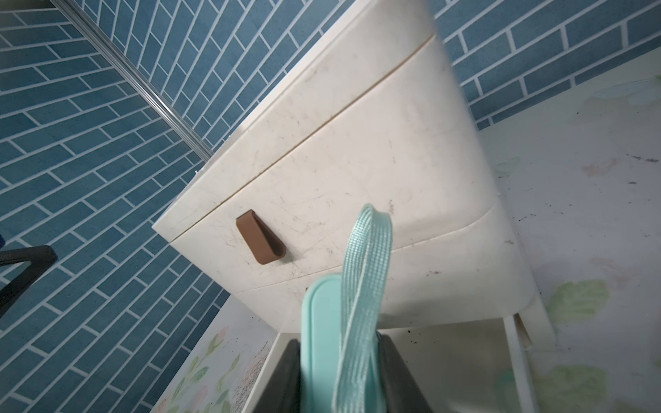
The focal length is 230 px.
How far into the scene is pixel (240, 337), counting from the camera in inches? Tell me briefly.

19.2 in.

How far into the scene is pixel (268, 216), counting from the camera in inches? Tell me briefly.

6.0 in.

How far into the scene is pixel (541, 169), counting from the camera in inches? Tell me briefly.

12.3 in.

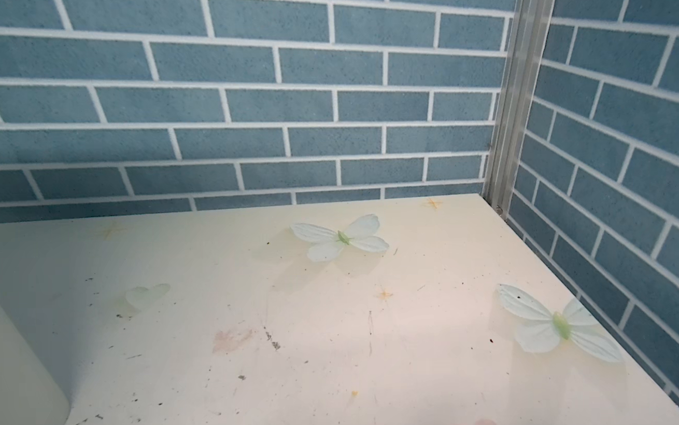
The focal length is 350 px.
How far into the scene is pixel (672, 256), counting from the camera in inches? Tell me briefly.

10.0 in.

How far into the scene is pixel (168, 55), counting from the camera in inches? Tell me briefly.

16.8 in.

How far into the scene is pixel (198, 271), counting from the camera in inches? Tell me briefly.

14.7 in.

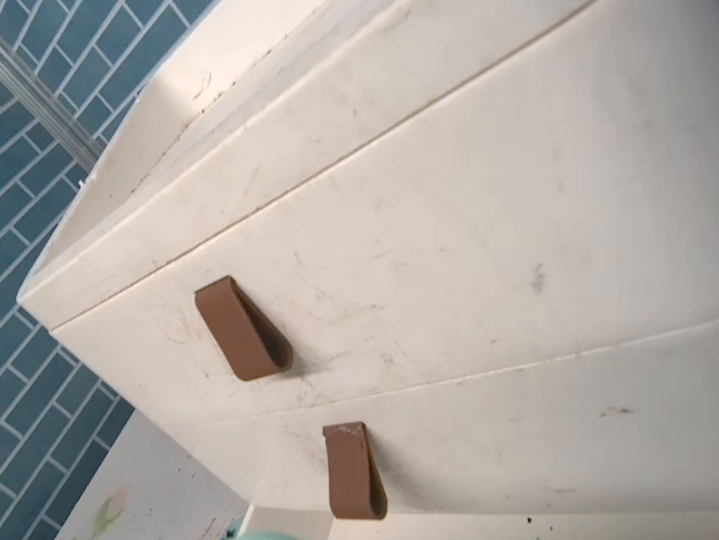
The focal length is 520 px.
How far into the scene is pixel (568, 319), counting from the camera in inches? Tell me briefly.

5.9 in.

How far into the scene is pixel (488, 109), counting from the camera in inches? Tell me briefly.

4.7 in.

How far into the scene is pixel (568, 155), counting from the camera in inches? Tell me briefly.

4.8 in.

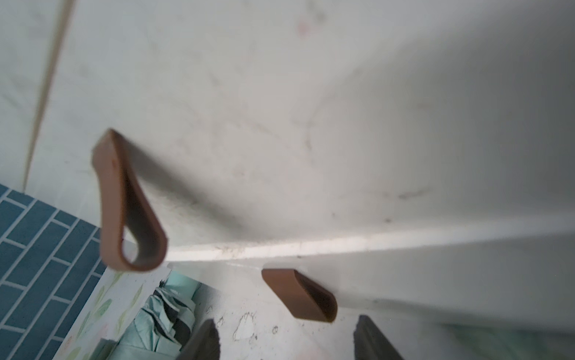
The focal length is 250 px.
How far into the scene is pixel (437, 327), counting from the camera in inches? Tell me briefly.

4.4 in.

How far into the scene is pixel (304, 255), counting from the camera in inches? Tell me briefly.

3.4 in.

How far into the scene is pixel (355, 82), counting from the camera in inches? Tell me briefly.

1.5 in.

